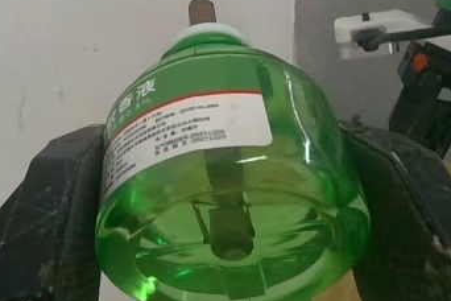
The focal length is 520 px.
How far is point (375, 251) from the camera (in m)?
0.077
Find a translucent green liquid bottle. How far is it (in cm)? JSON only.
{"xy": [235, 214], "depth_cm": 7.3}
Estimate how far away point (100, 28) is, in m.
0.286
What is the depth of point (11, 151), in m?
0.236
